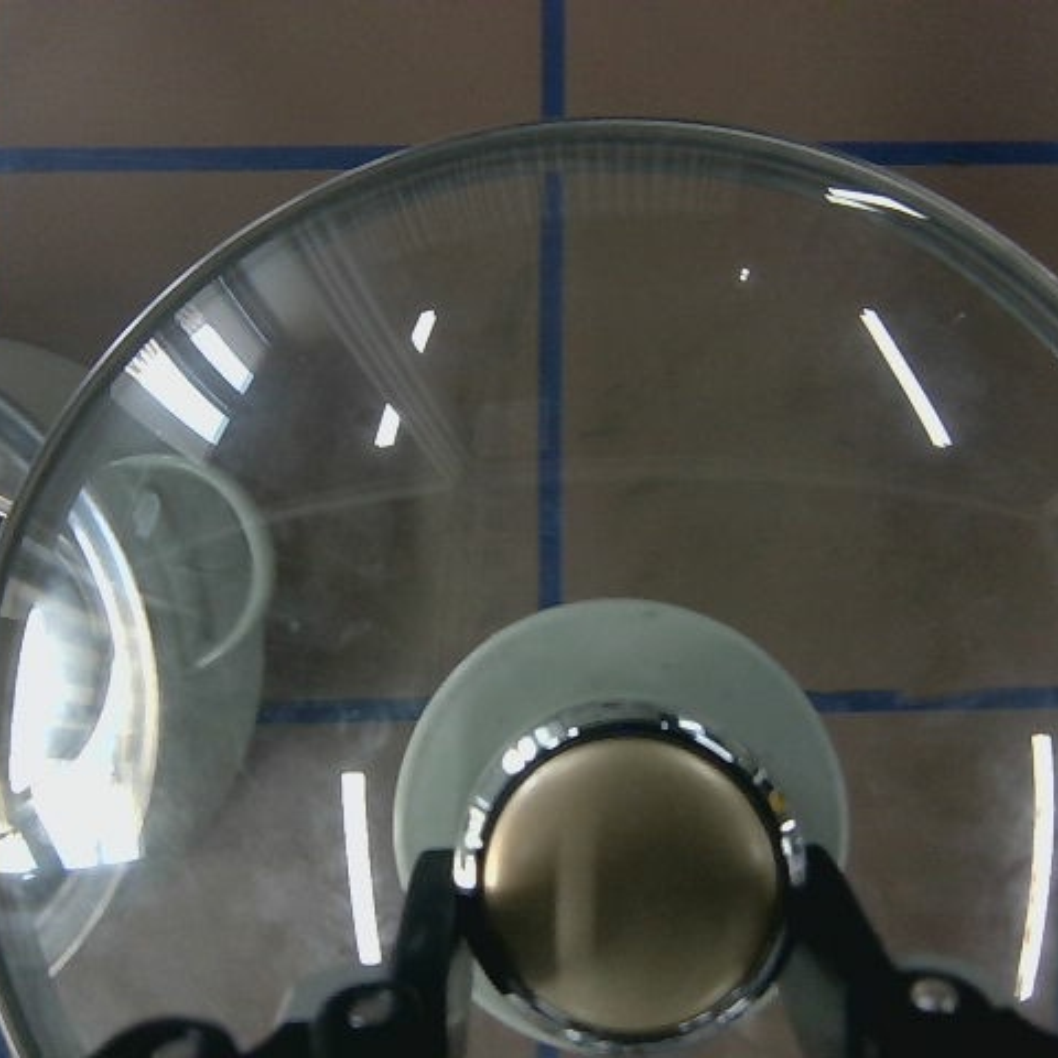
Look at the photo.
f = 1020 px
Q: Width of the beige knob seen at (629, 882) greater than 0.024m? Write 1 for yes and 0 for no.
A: 1
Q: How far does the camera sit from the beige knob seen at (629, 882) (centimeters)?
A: About 14.2cm
